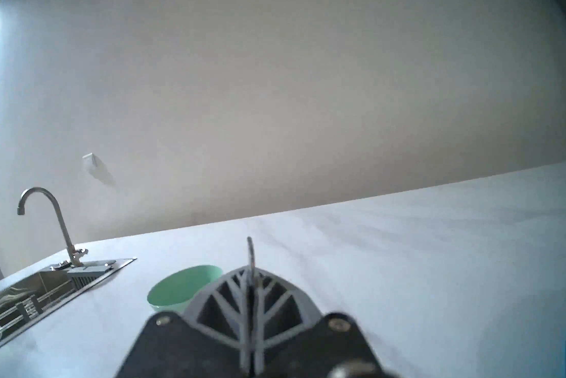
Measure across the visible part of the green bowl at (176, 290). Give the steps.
Real size ≈ 10.4 cm
Edge pixels: (153, 307), (208, 264)
Size in the image = √((208 - 153)² + (307 - 264)²) = 70 px
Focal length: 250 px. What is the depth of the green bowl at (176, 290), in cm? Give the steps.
Distance from the camera = focal length × real size / size in the image = 250 × 10.4 / 70 = 37.1 cm
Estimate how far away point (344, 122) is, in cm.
80.6
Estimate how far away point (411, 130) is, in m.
0.752
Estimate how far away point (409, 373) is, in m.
0.183
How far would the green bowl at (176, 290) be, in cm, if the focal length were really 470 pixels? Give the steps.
Distance from the camera = focal length × real size / size in the image = 470 × 10.4 / 70 = 69.8 cm
